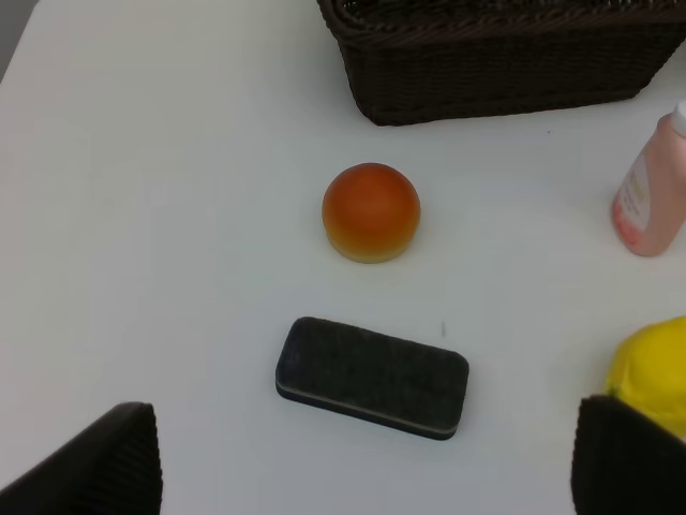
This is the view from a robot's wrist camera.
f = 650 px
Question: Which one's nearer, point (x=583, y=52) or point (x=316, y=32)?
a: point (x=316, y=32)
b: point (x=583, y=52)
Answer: b

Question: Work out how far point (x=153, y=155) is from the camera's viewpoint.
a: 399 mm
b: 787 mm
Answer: a

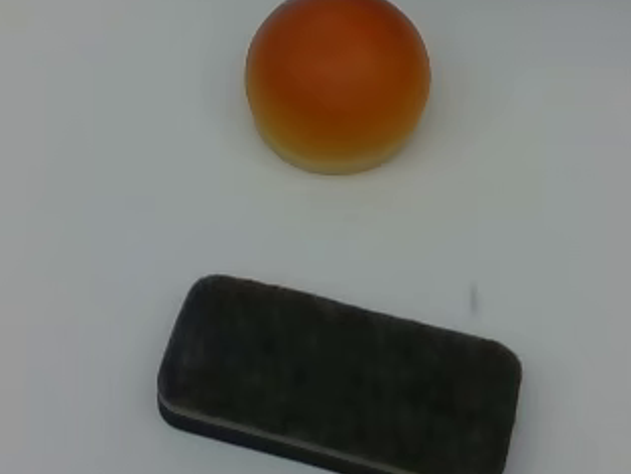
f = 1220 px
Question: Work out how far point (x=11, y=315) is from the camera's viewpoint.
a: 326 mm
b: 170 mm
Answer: a

